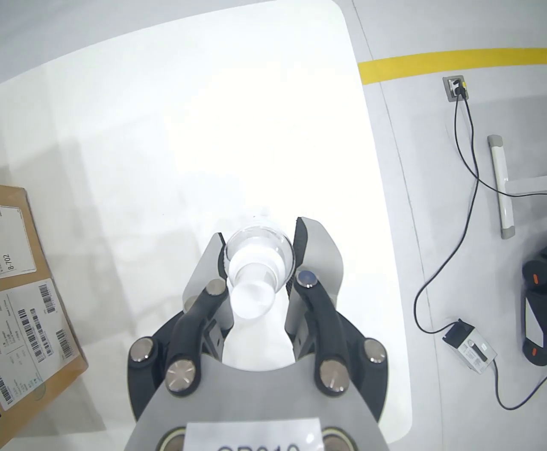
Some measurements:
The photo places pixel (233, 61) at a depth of 22.0 centimeters.
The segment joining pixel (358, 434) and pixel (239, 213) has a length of 20.4 centimeters.
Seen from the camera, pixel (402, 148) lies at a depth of 91.0 centimeters.
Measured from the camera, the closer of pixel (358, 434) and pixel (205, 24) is pixel (358, 434).
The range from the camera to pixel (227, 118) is 22.5 centimeters.
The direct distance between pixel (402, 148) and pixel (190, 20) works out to 100.2 centimeters.
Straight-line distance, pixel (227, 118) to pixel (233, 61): 6.6 centimeters.
